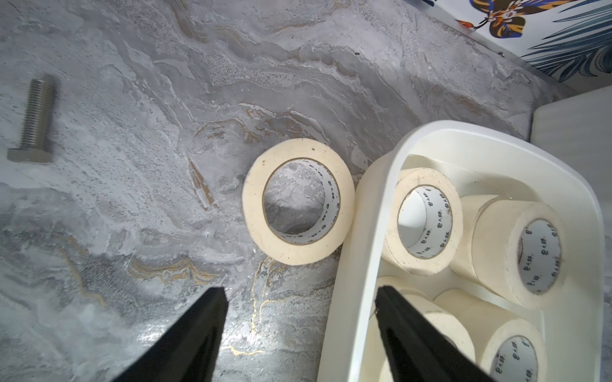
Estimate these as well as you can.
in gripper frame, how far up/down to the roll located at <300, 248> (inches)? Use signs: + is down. 2.4
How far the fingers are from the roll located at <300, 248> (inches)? 4.4
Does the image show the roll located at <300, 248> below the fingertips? no
